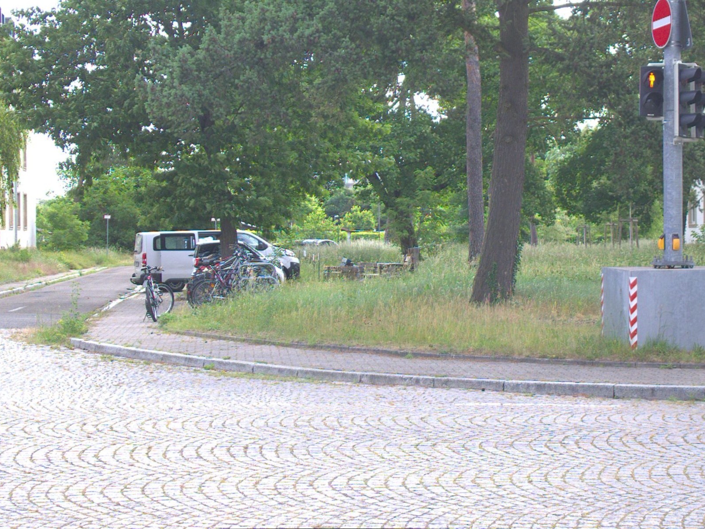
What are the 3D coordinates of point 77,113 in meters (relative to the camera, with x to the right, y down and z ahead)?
(-6.54, -3.56, 35.76)

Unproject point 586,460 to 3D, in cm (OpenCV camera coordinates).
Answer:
(156, 130, 1014)

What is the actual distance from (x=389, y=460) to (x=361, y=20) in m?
12.9

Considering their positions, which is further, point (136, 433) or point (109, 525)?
point (136, 433)

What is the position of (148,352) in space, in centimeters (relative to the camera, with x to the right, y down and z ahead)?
(-274, 116, 2018)

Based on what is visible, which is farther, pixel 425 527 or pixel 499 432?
pixel 499 432

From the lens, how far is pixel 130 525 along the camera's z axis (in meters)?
8.08

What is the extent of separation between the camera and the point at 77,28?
132 ft

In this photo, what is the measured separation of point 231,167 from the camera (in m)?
36.4

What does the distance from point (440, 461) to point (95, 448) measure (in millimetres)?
2480

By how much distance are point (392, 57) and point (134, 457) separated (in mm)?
11813

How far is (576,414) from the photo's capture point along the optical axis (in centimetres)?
1309

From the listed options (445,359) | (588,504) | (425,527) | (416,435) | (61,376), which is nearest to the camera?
(425,527)

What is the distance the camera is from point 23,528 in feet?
26.0

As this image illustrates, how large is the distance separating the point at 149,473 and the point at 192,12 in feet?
99.0

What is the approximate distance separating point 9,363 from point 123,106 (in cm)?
1838

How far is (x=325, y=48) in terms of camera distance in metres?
20.3

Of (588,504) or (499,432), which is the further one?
(499,432)

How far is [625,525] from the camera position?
814 centimetres

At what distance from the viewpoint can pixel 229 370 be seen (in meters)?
18.6

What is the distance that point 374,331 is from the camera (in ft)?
66.8

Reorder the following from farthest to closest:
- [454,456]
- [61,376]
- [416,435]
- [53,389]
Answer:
1. [61,376]
2. [53,389]
3. [416,435]
4. [454,456]

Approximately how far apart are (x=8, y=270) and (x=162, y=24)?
22843 mm
